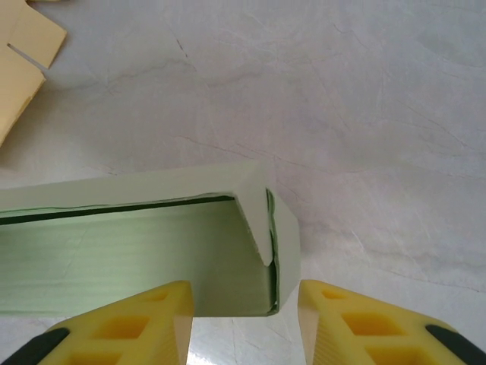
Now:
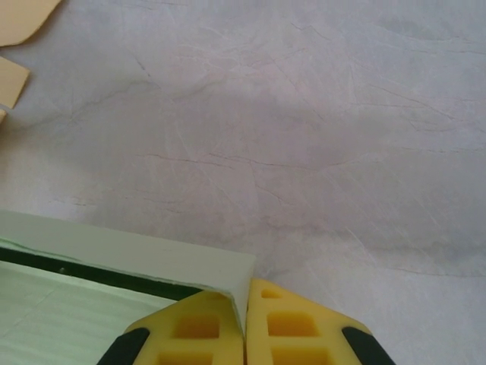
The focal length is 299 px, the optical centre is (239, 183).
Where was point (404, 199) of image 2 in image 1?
[406, 212]
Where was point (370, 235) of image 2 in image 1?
[371, 239]
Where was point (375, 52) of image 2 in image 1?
[408, 68]
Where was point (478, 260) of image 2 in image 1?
[457, 273]
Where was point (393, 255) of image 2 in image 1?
[387, 258]
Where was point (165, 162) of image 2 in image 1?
[196, 145]
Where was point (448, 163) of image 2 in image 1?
[452, 186]
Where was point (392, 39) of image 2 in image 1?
[427, 58]
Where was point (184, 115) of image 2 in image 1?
[218, 103]
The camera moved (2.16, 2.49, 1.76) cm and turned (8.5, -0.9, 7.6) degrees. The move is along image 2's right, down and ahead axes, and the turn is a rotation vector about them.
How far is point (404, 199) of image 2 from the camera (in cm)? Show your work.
Match in image 1: (406, 212)
Lens distortion: small
Corrected for the turn = (406, 212) rotated by (-8.5, 0.9, -7.6) degrees = (421, 234)
Disparity in y = 234 - 199 = 35 px
Pixels from centre = 234 - 183 = 51 px
Depth = (focal length * move down - pixels from centre * move ahead) / disparity = (299 * 2.49 - 51 * 1.76) / 35 = (744.51 - 89.76) / 35 = 654.75 / 35 = 18.7 cm
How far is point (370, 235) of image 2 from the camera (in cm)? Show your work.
Match in image 1: (371, 239)
Lens distortion: small
Corrected for the turn = (371, 239) rotated by (-8.5, 0.9, -7.6) degrees = (391, 268)
Disparity in y = 268 - 235 = 33 px
Pixels from centre = 268 - 183 = 85 px
Depth = (focal length * move down - pixels from centre * move ahead) / disparity = (299 * 2.49 - 85 * 1.76) / 33 = (744.51 - 149.6) / 33 = 594.91 / 33 = 18.0 cm
